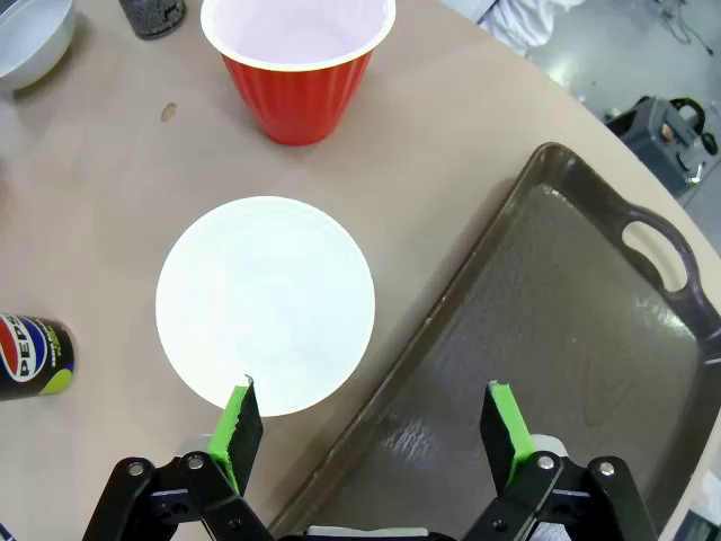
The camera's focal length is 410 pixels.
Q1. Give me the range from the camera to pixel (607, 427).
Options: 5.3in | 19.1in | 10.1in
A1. 10.1in

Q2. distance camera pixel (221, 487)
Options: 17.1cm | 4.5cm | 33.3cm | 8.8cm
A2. 8.8cm

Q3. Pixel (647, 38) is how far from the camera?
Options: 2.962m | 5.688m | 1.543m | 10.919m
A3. 1.543m

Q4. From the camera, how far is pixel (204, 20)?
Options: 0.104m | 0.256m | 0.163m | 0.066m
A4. 0.163m

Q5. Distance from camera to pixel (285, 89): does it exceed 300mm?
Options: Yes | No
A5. No

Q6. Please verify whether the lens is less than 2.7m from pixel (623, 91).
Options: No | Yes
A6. Yes

